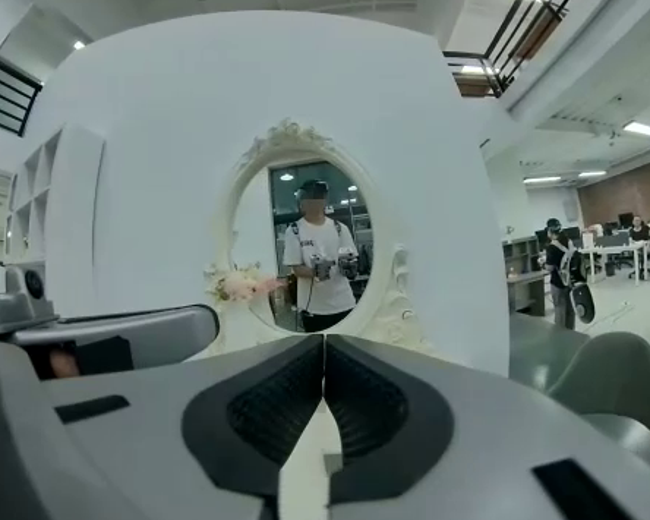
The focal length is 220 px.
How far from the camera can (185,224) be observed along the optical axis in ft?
2.17

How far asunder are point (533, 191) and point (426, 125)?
184.46 inches

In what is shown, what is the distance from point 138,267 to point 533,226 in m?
5.23

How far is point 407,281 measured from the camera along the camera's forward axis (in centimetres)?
60.5

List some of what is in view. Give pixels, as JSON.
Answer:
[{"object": "mirror", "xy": [318, 251]}]

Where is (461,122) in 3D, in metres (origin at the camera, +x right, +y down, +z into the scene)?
(0.476, -0.464, 0.595)

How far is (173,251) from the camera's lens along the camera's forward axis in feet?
2.18

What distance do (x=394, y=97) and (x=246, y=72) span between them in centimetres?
56.5

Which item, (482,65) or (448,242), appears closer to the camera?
(448,242)

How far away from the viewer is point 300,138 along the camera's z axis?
600 millimetres

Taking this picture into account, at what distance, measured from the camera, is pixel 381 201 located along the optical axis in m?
0.59

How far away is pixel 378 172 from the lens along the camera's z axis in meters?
0.61

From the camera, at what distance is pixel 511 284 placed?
2893mm

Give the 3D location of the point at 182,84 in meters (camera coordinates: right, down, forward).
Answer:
(-0.624, -0.729, 0.670)

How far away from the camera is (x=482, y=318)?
1.966 ft

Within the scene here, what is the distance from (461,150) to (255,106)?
2.353 feet

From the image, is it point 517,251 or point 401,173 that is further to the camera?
point 517,251

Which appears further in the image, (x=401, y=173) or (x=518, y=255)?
(x=518, y=255)
